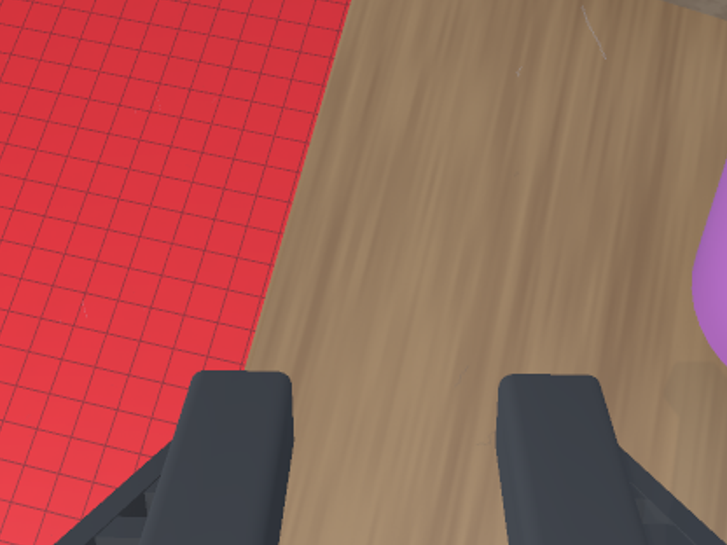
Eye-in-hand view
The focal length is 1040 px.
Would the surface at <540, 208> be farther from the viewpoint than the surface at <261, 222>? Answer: Nope.
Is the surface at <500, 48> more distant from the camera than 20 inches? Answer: Nope.
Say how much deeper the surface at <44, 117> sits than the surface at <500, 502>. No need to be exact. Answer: Approx. 39 inches.
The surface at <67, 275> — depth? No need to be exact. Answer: Approx. 47 inches.
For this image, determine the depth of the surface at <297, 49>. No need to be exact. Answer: Approx. 50 inches.
